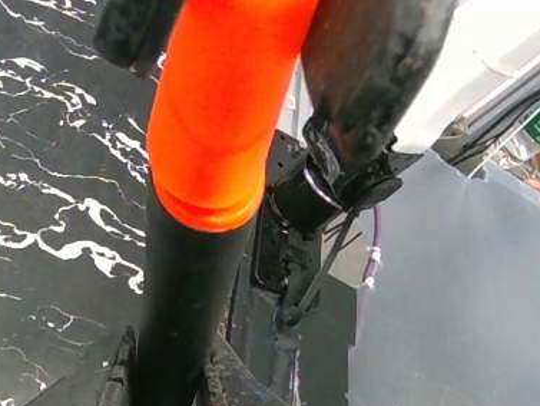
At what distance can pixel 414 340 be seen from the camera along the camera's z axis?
24.65 inches

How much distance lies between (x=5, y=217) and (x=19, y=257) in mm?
34

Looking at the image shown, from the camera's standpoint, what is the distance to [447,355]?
644mm

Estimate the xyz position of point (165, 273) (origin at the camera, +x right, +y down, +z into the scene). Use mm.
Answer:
(-17, 11, 97)

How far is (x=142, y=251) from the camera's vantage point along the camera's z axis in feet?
1.599

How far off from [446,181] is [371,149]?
2.641 ft

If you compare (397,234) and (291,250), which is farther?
(397,234)

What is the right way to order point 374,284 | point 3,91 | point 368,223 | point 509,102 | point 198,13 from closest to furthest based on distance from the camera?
1. point 198,13
2. point 3,91
3. point 374,284
4. point 368,223
5. point 509,102

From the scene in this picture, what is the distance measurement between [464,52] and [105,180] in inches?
11.16

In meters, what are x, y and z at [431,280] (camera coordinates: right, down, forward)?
(0.172, 0.085, 0.700)

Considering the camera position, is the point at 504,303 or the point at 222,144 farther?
the point at 504,303

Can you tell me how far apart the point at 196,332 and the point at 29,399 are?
31.4 cm

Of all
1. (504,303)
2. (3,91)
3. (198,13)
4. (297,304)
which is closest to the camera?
(198,13)

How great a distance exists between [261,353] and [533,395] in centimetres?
35.3

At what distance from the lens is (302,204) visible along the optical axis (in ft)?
1.840

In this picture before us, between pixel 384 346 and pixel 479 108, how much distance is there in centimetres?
41.2

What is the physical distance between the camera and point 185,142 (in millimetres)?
73

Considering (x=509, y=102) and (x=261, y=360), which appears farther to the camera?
(x=509, y=102)

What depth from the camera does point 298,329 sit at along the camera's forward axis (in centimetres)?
54.0

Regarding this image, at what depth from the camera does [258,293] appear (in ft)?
1.771

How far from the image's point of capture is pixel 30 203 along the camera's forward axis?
0.450 m

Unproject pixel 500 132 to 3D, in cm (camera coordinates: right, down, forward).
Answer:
(29.1, -8.7, 85.7)

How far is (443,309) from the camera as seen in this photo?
2.240 feet
